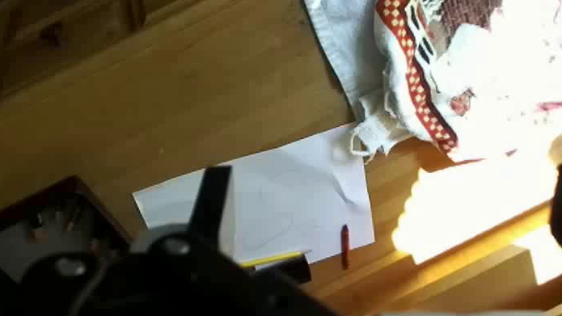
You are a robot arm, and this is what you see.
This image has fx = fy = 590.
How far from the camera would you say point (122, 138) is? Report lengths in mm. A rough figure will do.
654 millimeters
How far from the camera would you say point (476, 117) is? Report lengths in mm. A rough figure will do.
715 millimeters
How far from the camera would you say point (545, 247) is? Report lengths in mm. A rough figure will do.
689 millimeters
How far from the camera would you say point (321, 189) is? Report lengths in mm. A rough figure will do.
761 millimeters
